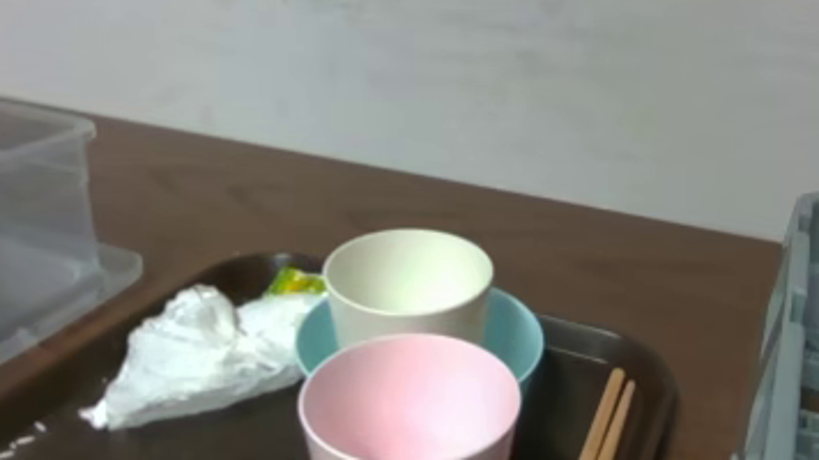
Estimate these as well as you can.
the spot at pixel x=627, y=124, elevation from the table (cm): 7
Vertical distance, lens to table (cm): 25
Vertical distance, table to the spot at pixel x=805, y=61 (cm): 14
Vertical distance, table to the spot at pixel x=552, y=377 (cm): 0
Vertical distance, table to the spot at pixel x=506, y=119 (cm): 6
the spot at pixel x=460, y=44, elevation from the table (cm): 12
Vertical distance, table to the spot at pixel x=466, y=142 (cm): 4
